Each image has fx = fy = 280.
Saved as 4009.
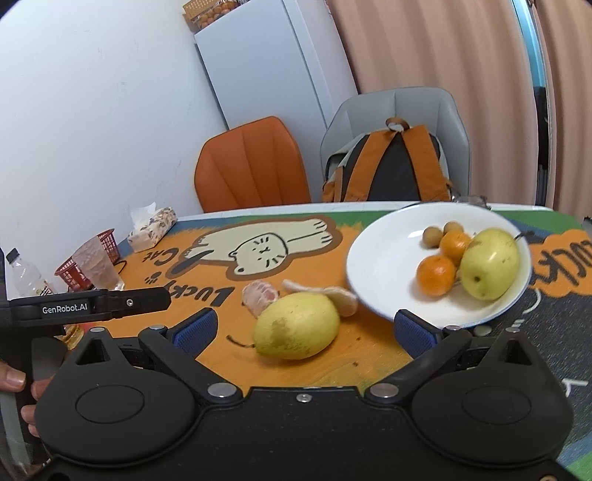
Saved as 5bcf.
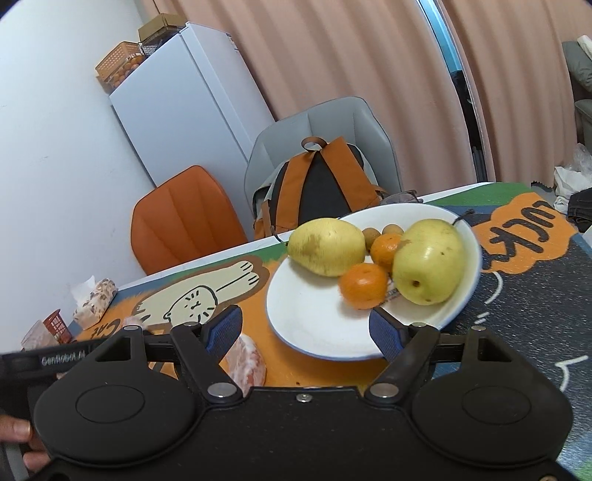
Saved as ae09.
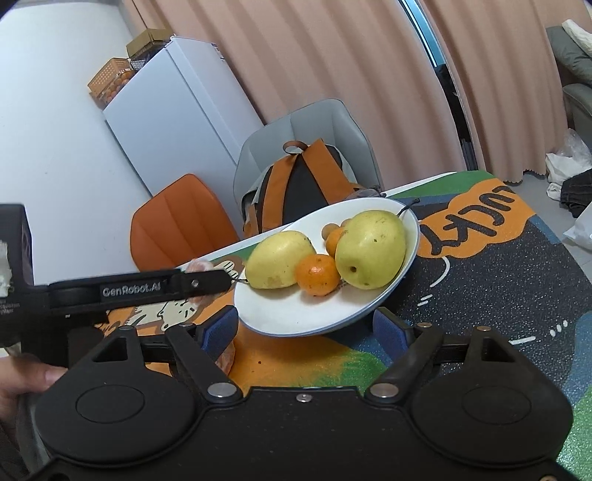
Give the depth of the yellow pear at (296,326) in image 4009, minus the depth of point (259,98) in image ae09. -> -1.077 m
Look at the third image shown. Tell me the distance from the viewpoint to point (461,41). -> 0.923 m
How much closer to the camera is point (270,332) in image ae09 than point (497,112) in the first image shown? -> 0.785 m
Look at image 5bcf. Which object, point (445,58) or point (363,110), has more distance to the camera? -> point (445,58)
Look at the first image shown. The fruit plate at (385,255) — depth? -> 0.326 m
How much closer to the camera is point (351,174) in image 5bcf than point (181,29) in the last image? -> 0.486 m
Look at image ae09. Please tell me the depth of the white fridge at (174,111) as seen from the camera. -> 0.959 m
